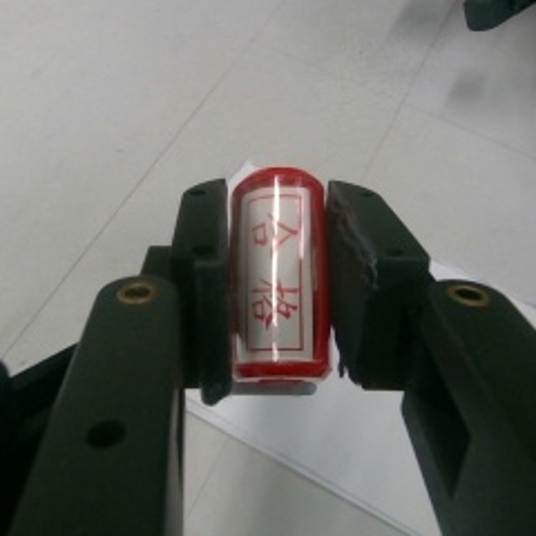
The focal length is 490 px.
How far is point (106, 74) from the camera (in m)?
0.257
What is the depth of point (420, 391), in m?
0.082
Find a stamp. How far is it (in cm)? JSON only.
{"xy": [278, 278], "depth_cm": 10.3}
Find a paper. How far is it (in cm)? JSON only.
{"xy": [349, 445], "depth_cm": 17.8}
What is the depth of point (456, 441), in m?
0.074
